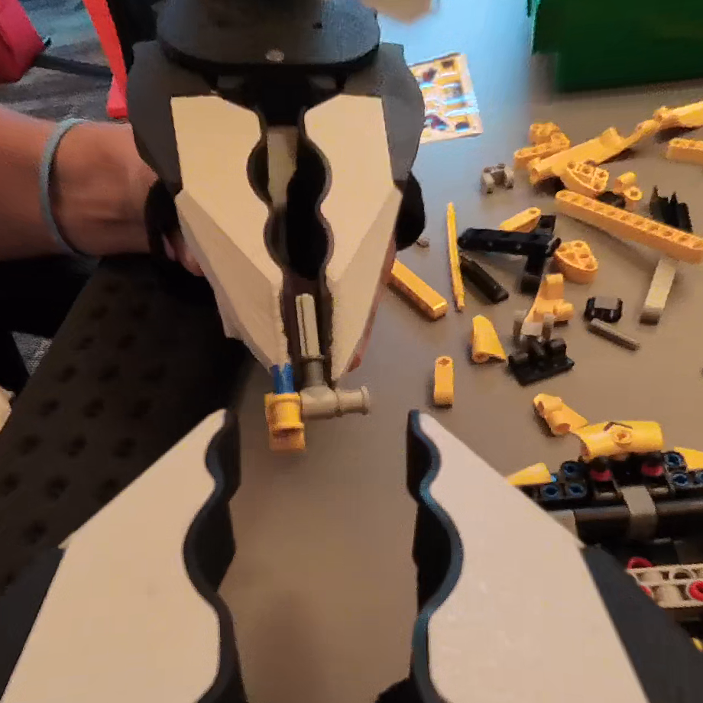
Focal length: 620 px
> How far away does the spot at x=169, y=333 sit from the point where this was shot?
29.7 centimeters
> I want to know how far the spot at x=140, y=173 is from the camera.
32.0 centimeters
> Between the spot at x=639, y=21 and the spot at x=352, y=250, which is further from where the shot was taken?
the spot at x=639, y=21
> Does the camera see the spot at x=325, y=520 from a shorter distance than the spot at x=18, y=604?
no
> Estimate how far the spot at x=325, y=520 lies from the spot at x=639, y=21 in the physical scene.
35.1 centimeters
> Tell me the distance between the camera and the spot at x=360, y=698.
17.9 centimeters
